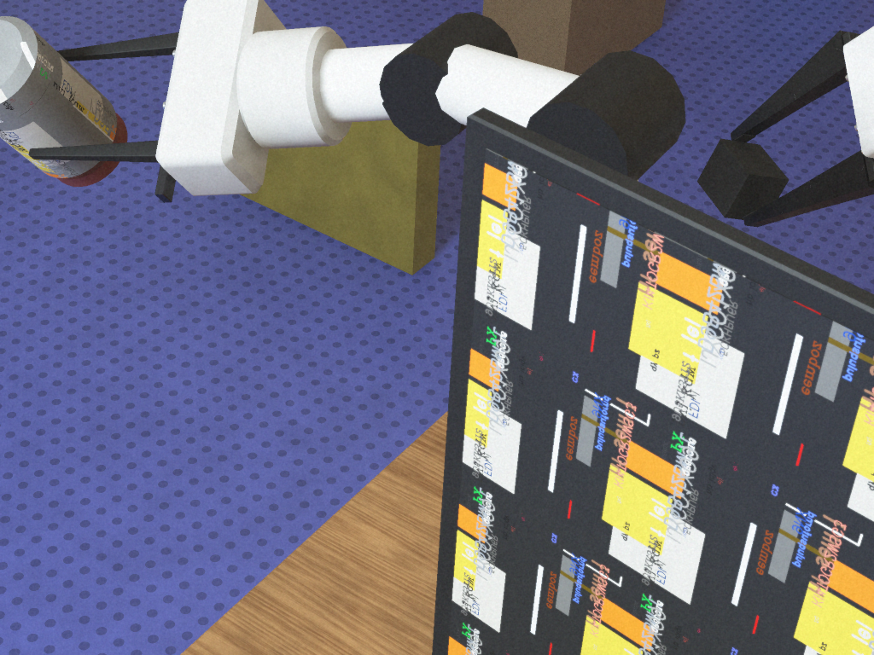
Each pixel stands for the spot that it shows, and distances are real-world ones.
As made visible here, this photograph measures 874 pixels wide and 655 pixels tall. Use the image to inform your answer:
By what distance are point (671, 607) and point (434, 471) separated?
1.835 ft

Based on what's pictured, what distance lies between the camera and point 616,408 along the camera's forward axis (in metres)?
0.52

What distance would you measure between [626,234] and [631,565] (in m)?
0.14

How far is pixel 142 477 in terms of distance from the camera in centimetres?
206.0

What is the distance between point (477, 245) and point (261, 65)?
0.38 metres

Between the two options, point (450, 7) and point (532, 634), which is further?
point (450, 7)

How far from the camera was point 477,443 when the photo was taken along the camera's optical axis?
1.917 feet

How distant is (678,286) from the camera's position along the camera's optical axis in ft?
1.57

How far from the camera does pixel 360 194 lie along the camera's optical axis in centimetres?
239.9

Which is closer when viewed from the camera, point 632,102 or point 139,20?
point 632,102

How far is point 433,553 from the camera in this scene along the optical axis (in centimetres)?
104.5

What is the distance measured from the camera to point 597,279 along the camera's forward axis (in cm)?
50.2

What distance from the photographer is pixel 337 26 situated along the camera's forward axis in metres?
3.04

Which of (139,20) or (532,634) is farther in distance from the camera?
(139,20)

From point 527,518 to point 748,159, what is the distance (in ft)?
1.83

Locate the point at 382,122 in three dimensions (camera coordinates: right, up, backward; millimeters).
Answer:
(-79, 298, -2293)

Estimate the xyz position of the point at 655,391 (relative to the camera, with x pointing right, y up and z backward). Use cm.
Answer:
(7.0, -2.0, -50.8)
